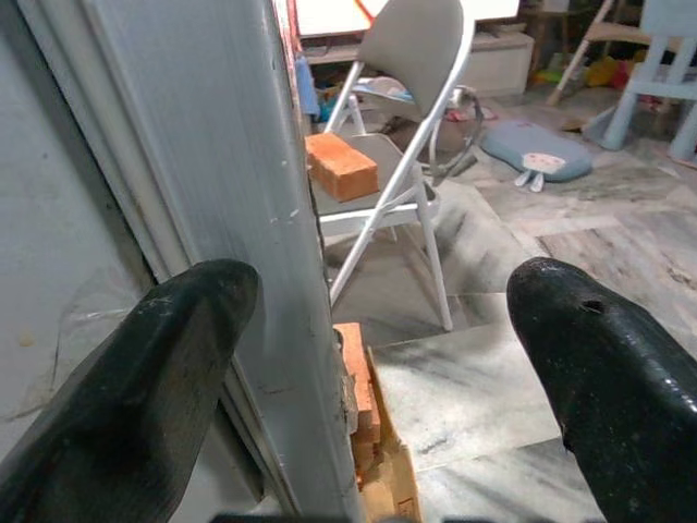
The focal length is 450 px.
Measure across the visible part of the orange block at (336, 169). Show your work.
Real size: about 10.3 cm
Edge pixels: (324, 188), (352, 148)
Size in the image = sqrt((352 - 324)^2 + (188 - 148)^2) = 49 px
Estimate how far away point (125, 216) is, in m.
0.105
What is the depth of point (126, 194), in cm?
10.2
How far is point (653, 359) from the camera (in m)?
0.062
